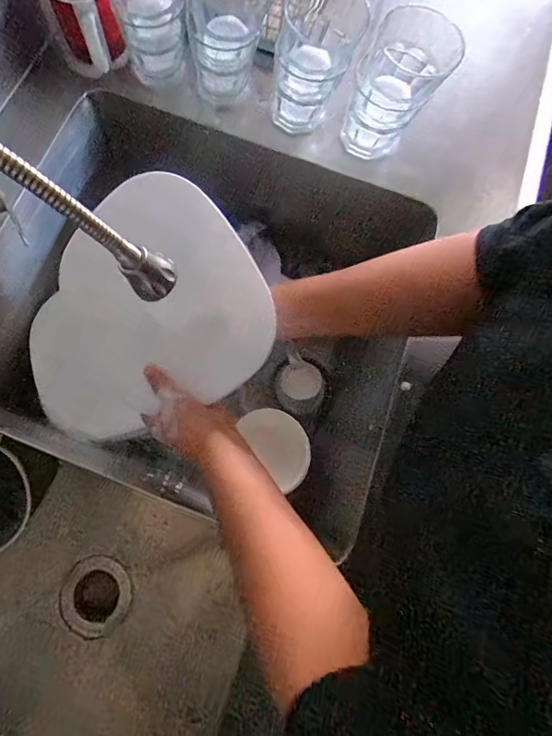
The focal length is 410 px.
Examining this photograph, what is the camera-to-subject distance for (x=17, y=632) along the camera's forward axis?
0.653 meters

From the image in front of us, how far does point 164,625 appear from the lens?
2.375 feet

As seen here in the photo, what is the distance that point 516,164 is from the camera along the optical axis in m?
0.912

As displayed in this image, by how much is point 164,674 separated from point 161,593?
10.7 centimetres

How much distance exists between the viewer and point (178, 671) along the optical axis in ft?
2.339

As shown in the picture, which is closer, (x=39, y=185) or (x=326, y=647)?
(x=39, y=185)

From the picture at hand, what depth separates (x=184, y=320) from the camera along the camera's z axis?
0.486 meters

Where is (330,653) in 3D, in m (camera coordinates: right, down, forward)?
(0.033, 0.192, 0.331)

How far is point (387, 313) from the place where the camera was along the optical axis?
1.439ft

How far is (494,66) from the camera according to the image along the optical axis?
748 mm

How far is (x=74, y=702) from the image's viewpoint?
0.668m

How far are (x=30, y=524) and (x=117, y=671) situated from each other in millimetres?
261

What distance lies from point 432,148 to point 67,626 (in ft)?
3.877

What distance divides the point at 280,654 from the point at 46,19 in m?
0.777

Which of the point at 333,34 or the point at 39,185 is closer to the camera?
the point at 39,185

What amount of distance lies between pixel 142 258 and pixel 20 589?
62.2 centimetres

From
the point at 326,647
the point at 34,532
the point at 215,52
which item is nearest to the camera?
the point at 326,647

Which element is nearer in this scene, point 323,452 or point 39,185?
point 39,185

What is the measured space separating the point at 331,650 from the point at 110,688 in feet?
1.784

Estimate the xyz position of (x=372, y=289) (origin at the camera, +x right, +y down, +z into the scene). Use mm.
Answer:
(95, -87, 429)

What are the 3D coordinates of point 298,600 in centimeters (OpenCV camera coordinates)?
(1.3, 17.1, 35.4)

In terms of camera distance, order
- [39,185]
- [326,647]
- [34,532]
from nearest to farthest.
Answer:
[39,185], [326,647], [34,532]

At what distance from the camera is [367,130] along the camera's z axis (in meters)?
0.481
